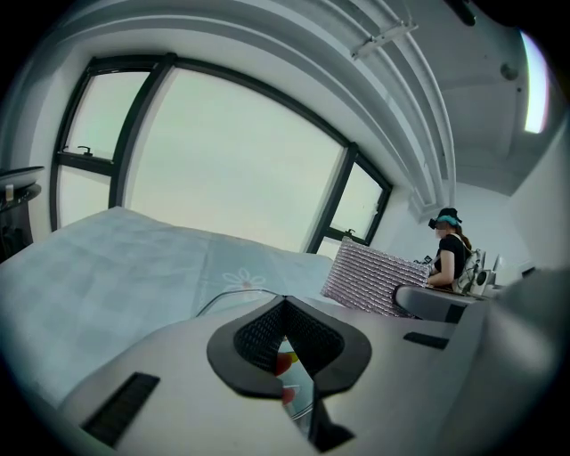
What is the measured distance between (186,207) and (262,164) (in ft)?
2.123

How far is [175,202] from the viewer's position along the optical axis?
2.650 ft

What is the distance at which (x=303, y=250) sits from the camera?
4.419ft

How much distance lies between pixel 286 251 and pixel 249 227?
1.420 ft

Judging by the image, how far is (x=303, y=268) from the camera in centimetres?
65.3

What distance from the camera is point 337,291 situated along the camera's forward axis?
0.167m

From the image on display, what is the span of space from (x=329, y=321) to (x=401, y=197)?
2040mm

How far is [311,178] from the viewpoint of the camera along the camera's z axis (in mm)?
1141

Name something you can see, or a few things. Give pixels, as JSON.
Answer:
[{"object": "knob", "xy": [283, 362]}]

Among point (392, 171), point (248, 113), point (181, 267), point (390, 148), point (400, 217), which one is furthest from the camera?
point (400, 217)

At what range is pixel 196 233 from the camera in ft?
1.856

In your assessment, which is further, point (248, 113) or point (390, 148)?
point (390, 148)

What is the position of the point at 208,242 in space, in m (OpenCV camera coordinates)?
(-0.330, 0.058, 0.538)

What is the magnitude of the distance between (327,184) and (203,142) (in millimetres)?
1088

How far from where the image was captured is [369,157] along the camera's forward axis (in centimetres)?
117.9

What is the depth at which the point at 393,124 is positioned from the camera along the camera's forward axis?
0.796 meters

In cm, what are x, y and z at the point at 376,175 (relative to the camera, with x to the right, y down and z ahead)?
(105.9, -62.1, 132.5)

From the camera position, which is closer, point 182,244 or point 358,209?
point 182,244
